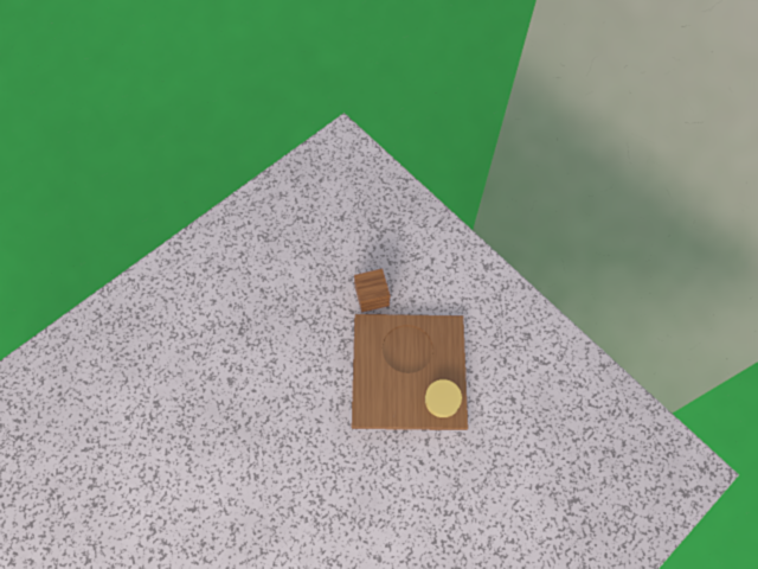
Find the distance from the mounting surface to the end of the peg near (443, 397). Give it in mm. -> 11
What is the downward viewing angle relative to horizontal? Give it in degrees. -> 66
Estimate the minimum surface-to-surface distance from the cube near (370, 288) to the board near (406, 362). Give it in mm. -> 5
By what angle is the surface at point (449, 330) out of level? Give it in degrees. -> 0
